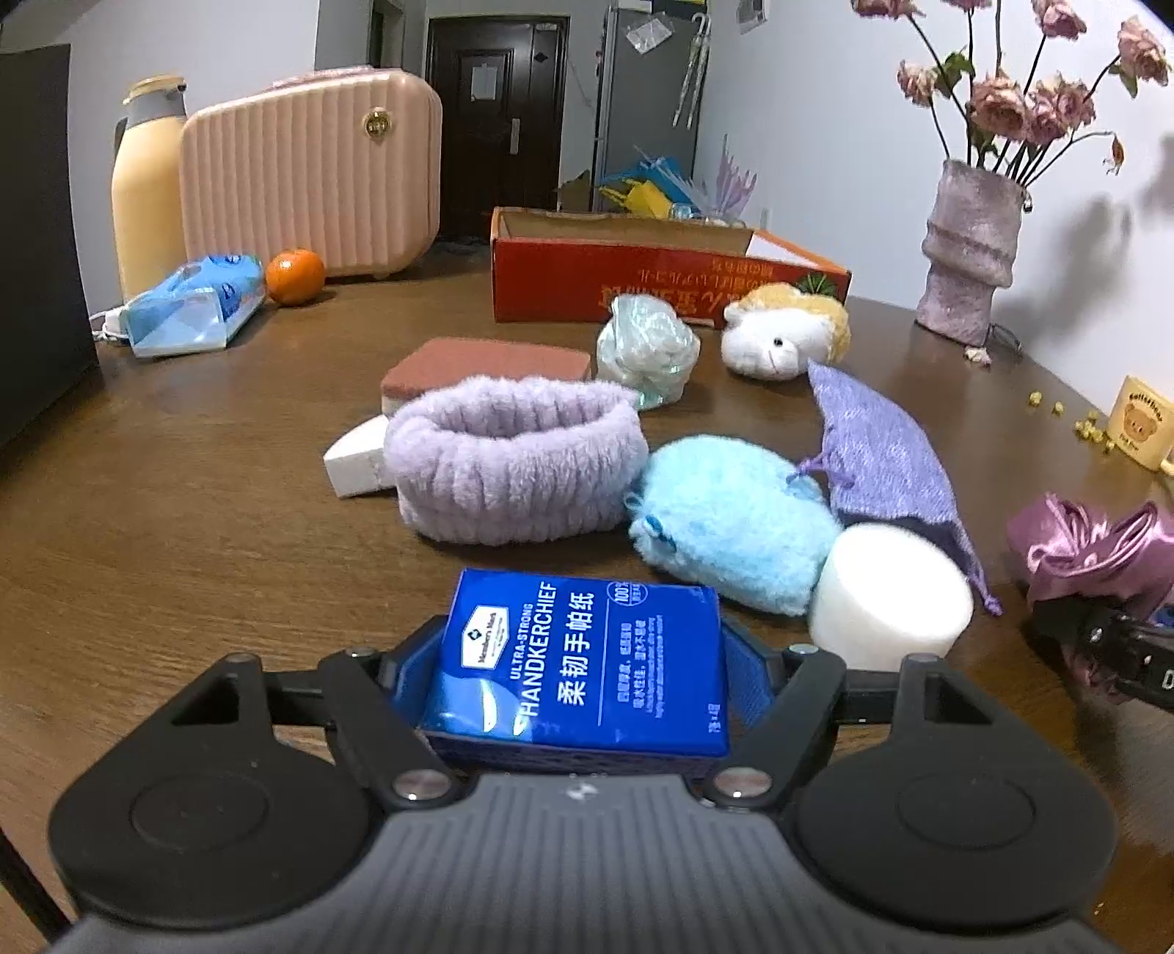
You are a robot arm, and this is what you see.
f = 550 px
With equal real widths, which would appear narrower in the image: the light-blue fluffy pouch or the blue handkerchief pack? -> the light-blue fluffy pouch
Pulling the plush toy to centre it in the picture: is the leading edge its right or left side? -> left
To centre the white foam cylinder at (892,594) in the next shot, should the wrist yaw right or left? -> right
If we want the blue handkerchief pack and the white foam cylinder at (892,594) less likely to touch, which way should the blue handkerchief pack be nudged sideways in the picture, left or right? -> left
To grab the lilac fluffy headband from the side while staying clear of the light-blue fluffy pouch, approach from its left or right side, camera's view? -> left
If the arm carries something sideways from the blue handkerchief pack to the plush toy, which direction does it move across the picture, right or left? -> right
